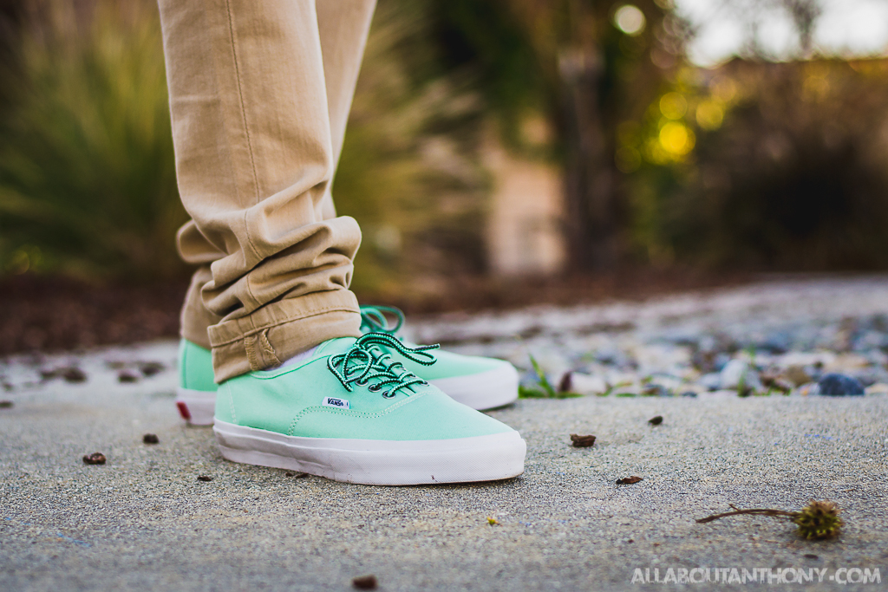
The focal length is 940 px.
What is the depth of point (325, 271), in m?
0.935
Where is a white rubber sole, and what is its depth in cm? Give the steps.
Position in the image: (378, 457)
Edges: (218, 446), (522, 463)
Apparent size = √((522 - 218)² + (463 - 446)²) = 304 px
Physical size ≈ 26.7 cm
Distance from the camera = focal length · physical size / apparent size = 940 · 26.7 / 304 = 82.6 cm
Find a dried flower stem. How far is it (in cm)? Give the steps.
Position in the image: (804, 519)
Edges: (697, 519), (843, 521)
Apparent size = √((843 - 697)² + (521 - 519)²) = 146 px
Physical size ≈ 10.8 cm
Distance from the camera = focal length · physical size / apparent size = 940 · 10.8 / 146 = 69.5 cm
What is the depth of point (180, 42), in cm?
90.4
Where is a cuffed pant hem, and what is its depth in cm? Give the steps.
Position in the image: (283, 332)
Edges: (213, 357), (357, 303)
Apparent size = √((357 - 213)² + (357 - 303)²) = 154 px
Physical size ≈ 15.1 cm
Distance from the camera = focal length · physical size / apparent size = 940 · 15.1 / 154 = 92.2 cm
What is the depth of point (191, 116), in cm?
91.8
